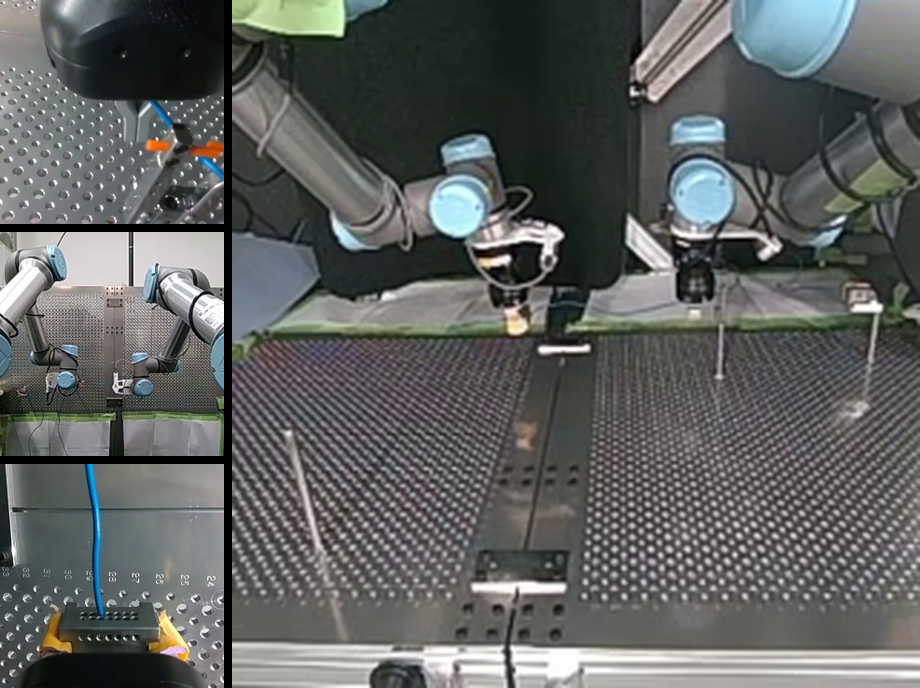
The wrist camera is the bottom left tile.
> I'd like the distance from the camera to the smooth metal strip near column 184, row 534. Use cm.
~22.4 cm
> From this vantage point, how far off is the point at column 41, row 616 (cm)?
~26.2 cm
> From the camera, how far is the point at column 70, row 553 (cm)?
~24.3 cm
> How far off is the point at column 14, row 528 from whoever took this picture (cm)?
~24.6 cm
